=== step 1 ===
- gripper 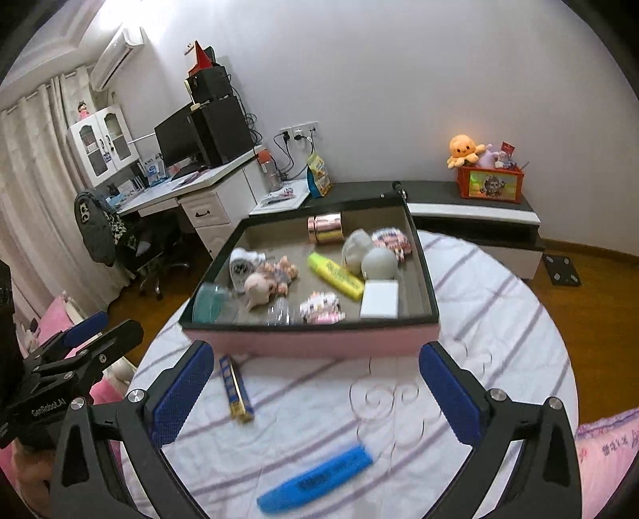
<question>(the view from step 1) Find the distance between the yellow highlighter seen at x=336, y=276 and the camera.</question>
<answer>Its depth is about 30.8 centimeters.</answer>
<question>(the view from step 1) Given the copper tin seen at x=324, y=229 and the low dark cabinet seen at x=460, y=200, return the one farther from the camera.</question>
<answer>The low dark cabinet, by depth.</answer>
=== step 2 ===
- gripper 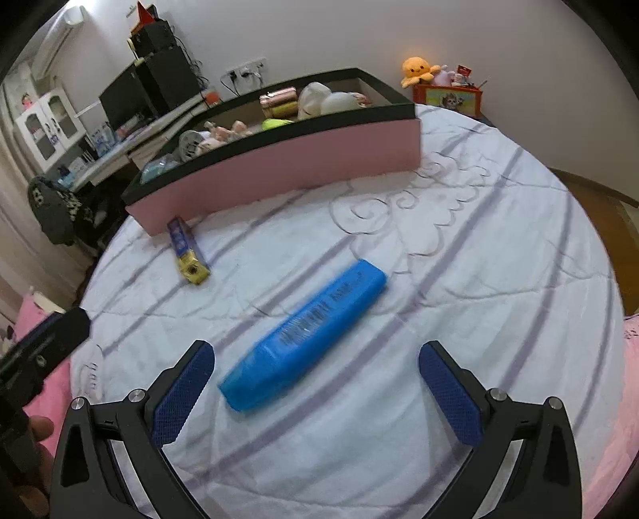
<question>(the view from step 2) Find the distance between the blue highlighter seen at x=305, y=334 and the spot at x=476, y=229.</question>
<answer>Roughly 12.4 centimeters in a straight line.</answer>
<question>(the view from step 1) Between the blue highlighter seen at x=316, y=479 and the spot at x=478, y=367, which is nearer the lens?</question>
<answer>The blue highlighter seen at x=316, y=479, I think.</answer>
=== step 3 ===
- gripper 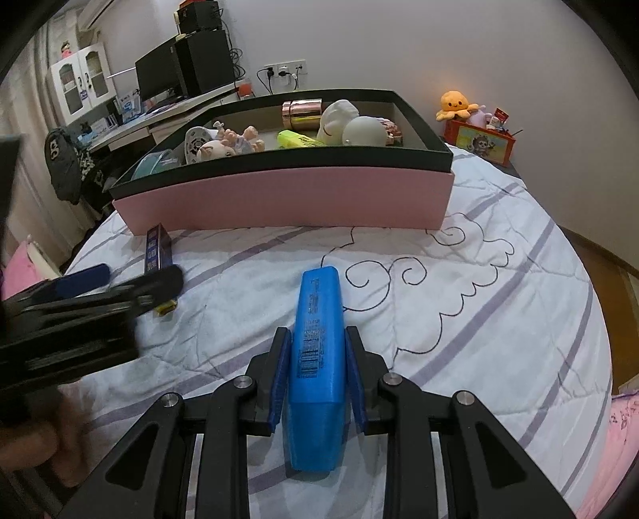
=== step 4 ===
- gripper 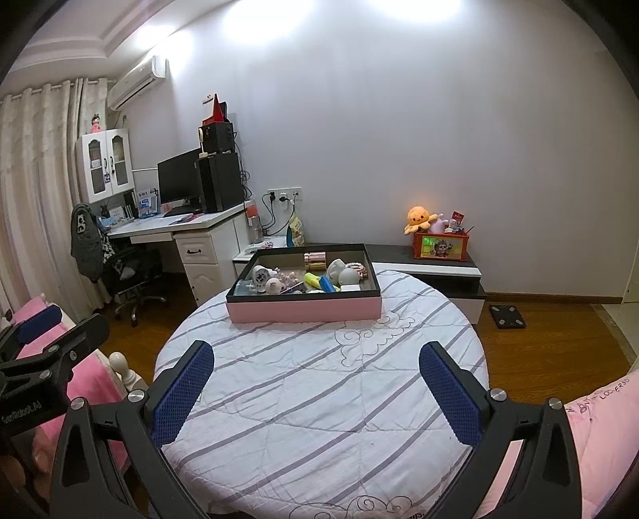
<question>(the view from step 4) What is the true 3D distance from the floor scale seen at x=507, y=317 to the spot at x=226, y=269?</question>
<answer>approx 190.0 centimeters</answer>
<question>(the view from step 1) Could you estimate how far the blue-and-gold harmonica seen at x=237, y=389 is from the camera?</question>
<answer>About 21.9 centimeters from the camera.</answer>
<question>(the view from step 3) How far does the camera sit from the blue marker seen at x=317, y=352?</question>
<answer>Looks like 10.1 centimeters.</answer>
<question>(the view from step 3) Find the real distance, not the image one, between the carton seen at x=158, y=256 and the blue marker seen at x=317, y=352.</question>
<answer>About 12.7 centimeters apart.</answer>
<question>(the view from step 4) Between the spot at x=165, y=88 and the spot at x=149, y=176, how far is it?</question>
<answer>approx 88.8 centimeters</answer>
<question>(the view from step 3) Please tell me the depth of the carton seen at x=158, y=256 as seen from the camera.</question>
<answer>About 14.7 centimeters.</answer>
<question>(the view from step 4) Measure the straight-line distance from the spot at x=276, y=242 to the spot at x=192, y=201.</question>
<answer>The distance is about 80.1 centimeters.</answer>
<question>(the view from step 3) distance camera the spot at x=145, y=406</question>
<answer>Its depth is about 9.7 centimeters.</answer>
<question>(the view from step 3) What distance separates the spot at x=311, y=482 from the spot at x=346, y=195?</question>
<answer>Approximately 15.7 centimeters.</answer>
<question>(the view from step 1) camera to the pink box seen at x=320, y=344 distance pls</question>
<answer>Estimated at 22.4 centimeters.</answer>
